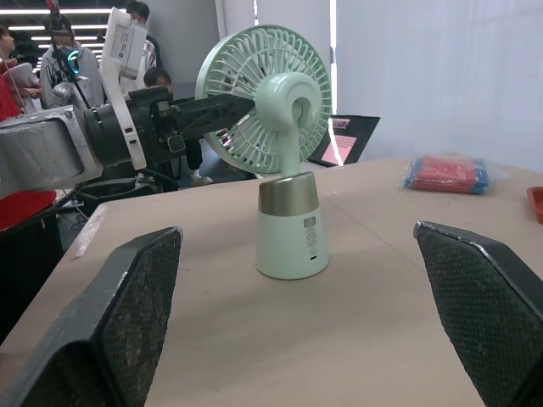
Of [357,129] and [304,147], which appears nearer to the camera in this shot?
[304,147]

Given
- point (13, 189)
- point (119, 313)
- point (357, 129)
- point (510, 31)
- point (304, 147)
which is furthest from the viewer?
point (357, 129)

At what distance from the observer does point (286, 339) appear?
25.1 centimetres

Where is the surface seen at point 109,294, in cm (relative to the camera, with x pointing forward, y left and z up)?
(6.3, 3.0, -1.6)

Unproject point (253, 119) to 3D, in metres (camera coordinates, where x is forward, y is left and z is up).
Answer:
(0.299, 0.015, 0.082)

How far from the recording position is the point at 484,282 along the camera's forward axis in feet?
0.228

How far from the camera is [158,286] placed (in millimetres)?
80

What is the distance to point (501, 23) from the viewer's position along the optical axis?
27.90 inches

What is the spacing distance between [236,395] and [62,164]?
203 mm

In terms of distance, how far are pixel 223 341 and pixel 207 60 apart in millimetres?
229

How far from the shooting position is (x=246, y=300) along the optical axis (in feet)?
0.992

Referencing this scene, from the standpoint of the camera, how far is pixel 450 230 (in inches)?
3.44

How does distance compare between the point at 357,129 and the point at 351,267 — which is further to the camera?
the point at 357,129

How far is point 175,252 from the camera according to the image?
96 millimetres

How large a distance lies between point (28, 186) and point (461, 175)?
53.3 centimetres

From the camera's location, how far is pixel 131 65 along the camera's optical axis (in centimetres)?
24.7

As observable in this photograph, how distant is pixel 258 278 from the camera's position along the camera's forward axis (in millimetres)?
336

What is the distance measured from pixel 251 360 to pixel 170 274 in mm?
172

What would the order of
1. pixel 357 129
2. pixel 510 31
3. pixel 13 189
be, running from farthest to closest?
pixel 357 129
pixel 510 31
pixel 13 189

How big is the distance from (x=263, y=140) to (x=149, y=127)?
103mm

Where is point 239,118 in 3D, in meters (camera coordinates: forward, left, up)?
(0.284, 0.026, 0.079)

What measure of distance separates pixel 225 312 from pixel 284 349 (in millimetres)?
69
